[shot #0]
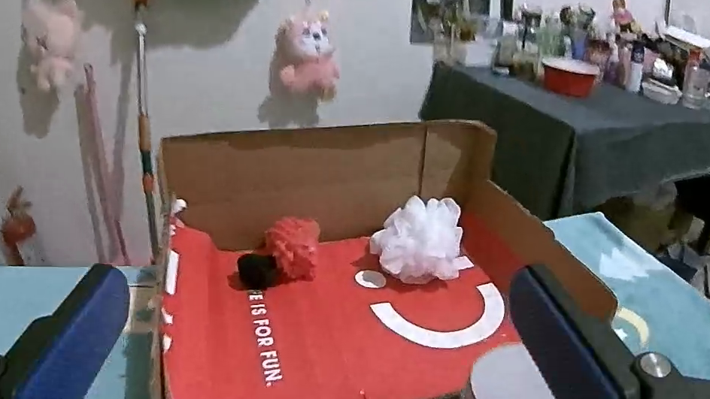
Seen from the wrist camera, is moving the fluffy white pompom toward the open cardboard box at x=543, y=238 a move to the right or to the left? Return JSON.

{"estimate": "right"}

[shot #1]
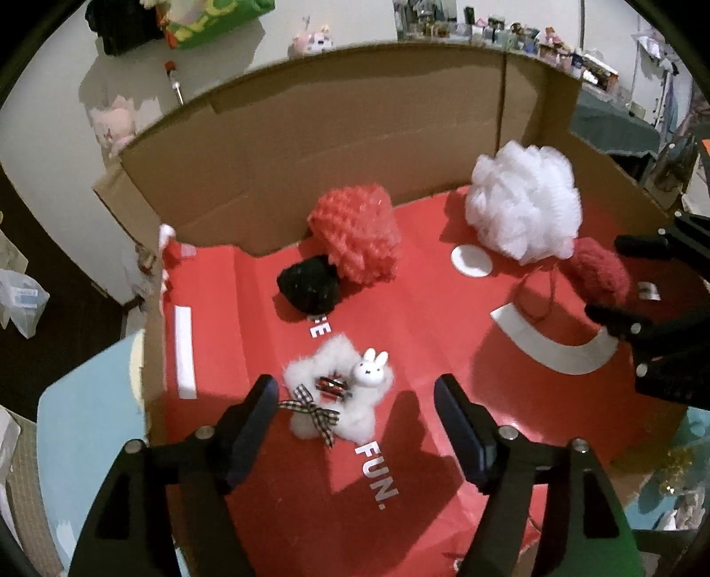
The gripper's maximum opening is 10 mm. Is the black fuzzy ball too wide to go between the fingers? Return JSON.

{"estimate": true}

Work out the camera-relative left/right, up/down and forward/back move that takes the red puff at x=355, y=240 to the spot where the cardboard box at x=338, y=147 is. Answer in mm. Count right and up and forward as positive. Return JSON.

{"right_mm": -12, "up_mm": 71, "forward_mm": 15}

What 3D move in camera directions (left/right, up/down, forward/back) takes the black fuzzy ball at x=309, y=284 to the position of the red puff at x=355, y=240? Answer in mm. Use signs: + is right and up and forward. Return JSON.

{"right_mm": 26, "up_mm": 24, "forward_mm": -5}

